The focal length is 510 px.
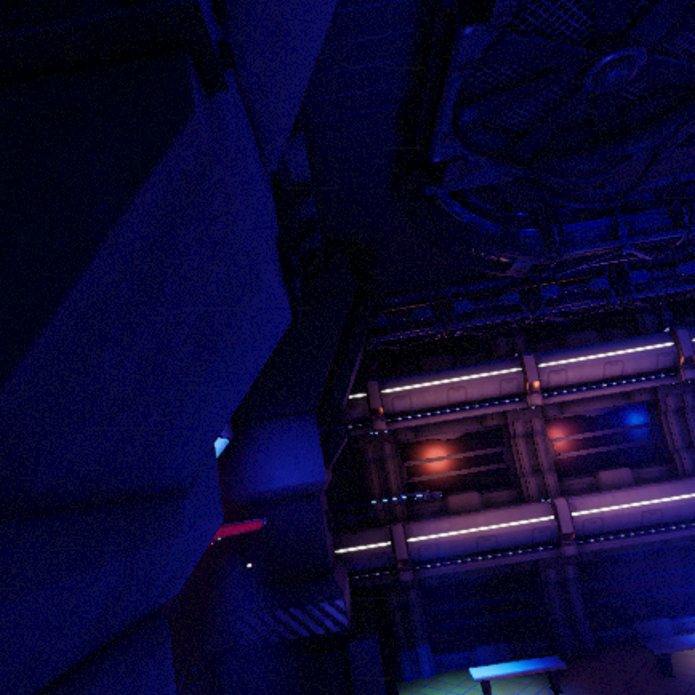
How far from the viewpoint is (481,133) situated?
30.4 ft

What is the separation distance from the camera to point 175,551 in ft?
7.63

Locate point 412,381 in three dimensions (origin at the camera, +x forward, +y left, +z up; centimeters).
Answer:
(1667, -208, -117)

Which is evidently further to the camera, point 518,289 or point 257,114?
point 518,289

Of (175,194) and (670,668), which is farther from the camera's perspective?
(670,668)

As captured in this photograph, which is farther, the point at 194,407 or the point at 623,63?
the point at 623,63

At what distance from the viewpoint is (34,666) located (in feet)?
4.58

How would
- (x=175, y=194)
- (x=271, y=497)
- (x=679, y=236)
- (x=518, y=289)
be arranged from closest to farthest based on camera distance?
(x=175, y=194) → (x=679, y=236) → (x=271, y=497) → (x=518, y=289)

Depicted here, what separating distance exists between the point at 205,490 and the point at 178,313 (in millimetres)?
1644

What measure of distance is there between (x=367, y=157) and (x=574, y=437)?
1203 cm

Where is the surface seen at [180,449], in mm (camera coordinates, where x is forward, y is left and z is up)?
(2118, 708, -434)

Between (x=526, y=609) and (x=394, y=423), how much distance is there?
7.30 metres

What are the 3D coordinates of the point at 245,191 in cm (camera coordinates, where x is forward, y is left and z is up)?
(172, 34, 51)

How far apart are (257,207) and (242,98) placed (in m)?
0.62

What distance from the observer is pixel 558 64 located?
7.50 metres

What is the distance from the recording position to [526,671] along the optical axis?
13.2 metres

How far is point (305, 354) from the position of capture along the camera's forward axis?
13.4 m

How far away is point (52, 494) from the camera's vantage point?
136cm

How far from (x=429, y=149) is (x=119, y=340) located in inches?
325

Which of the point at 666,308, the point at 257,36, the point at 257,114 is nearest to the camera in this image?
the point at 257,36

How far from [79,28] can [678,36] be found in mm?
9040

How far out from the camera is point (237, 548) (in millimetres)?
15306

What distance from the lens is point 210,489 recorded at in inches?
115
